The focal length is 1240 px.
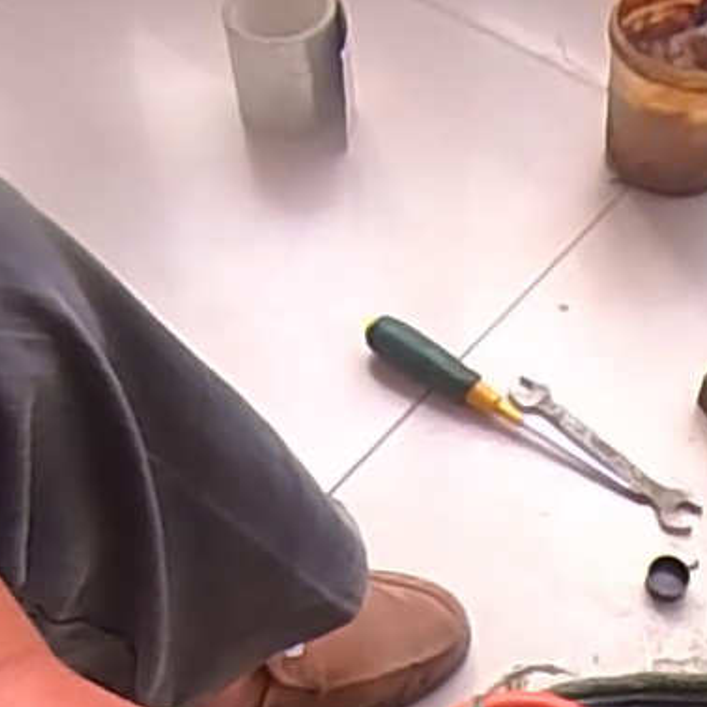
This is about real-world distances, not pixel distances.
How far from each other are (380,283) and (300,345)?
7.7 centimetres

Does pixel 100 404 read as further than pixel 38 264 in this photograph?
Yes

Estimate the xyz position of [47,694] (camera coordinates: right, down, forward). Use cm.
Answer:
(-6.1, 6.9, 24.8)

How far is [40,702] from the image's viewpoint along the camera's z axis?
9.62 inches

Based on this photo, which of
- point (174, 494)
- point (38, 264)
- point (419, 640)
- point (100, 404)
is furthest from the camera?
point (419, 640)

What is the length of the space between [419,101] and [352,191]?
178 millimetres

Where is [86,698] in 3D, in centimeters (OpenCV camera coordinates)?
(-5.5, 7.1, 25.2)

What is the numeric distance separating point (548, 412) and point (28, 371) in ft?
1.803

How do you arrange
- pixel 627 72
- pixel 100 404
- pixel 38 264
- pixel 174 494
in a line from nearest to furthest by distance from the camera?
pixel 38 264 < pixel 100 404 < pixel 174 494 < pixel 627 72

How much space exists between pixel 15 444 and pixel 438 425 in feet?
1.735

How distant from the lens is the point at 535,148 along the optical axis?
102.1 centimetres

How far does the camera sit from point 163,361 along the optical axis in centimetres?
49.2

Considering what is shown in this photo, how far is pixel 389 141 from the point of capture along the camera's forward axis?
3.540 ft

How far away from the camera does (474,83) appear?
1.136 meters

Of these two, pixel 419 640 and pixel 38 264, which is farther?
pixel 419 640

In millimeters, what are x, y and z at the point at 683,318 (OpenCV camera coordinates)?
(244, -25, 919)

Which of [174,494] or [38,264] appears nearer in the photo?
[38,264]

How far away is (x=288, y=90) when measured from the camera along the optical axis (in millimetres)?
1063

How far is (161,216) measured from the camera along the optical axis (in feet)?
3.321

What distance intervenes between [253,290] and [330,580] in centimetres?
37.8

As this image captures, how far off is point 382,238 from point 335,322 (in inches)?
3.36

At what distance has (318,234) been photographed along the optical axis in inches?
38.88

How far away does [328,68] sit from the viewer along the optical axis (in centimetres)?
103.7
